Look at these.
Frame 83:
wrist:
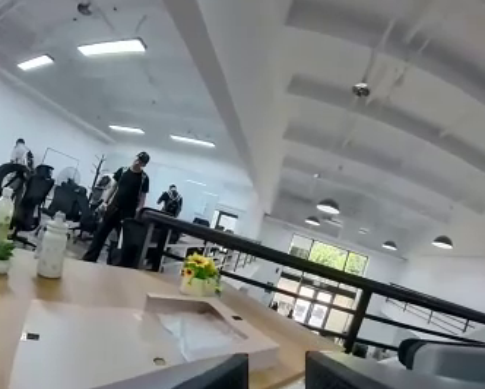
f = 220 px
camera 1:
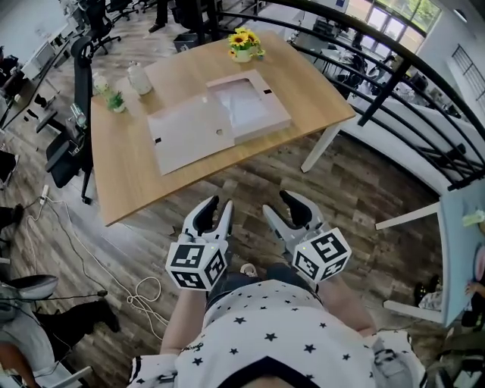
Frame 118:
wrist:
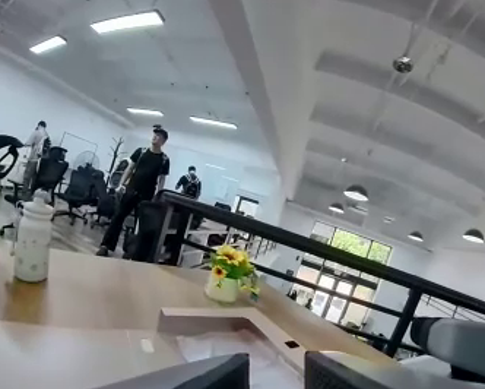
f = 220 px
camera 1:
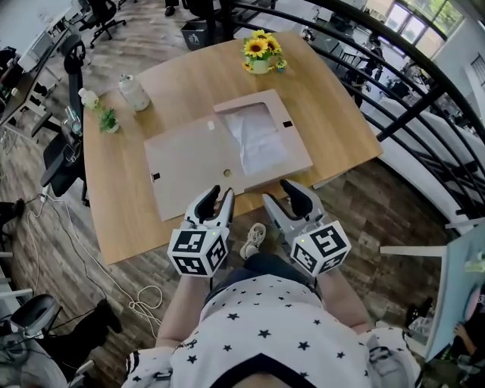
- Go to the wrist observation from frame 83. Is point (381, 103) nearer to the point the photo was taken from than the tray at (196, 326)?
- Nope.
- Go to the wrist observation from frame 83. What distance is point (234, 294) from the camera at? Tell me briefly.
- I'd estimate 0.99 metres.
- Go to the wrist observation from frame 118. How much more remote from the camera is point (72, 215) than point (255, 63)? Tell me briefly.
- Close to 1.95 metres.
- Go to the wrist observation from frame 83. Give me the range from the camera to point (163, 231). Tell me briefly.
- 1.46 metres or so.
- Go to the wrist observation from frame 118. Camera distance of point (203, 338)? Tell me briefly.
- It's 0.38 metres away.
